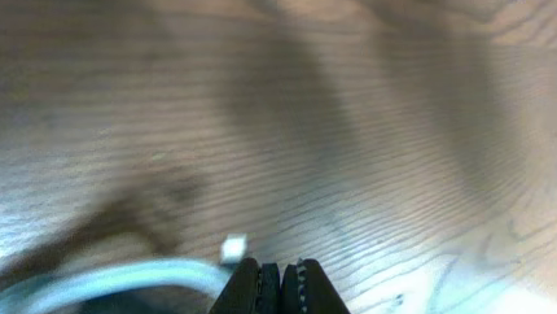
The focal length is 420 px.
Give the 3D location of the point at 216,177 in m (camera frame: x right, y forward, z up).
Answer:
(-0.025, 0.175, -0.008)

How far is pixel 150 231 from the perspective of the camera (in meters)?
0.158

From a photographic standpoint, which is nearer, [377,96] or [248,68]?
[248,68]

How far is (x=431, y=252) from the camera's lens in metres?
0.328

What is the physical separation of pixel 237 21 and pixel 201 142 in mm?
51

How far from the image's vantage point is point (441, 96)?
0.298 m

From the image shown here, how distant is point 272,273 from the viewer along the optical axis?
8.9 centimetres

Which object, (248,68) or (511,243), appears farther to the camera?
(511,243)

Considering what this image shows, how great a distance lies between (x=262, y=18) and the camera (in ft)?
0.579

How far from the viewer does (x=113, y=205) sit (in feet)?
0.479

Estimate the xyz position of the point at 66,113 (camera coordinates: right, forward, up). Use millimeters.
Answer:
(-66, 130, 14)

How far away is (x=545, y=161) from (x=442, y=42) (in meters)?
0.321

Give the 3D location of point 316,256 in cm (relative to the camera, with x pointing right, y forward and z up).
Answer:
(2.1, 23.0, -5.3)

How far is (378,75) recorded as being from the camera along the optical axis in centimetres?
24.1

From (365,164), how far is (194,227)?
11.6 centimetres

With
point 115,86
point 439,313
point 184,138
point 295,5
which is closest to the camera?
point 115,86

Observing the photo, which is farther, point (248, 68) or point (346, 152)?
point (346, 152)

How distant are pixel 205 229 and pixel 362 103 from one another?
114 mm

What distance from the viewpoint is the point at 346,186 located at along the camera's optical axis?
0.238m

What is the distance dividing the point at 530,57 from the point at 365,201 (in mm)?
290

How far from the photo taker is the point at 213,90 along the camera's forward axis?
0.544ft

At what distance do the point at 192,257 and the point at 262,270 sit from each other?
92 millimetres

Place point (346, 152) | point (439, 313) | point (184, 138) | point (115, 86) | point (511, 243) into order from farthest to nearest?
point (511, 243) > point (439, 313) > point (346, 152) > point (184, 138) > point (115, 86)
